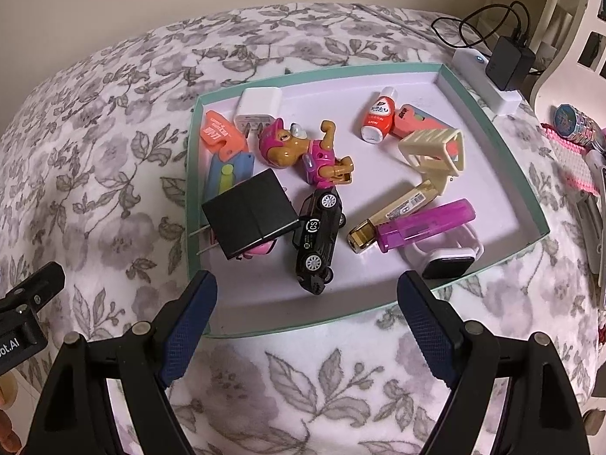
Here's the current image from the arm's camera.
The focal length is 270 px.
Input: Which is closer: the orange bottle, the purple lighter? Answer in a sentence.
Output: The purple lighter is closer.
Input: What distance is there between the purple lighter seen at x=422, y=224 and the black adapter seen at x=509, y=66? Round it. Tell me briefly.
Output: Estimated: 24 cm.
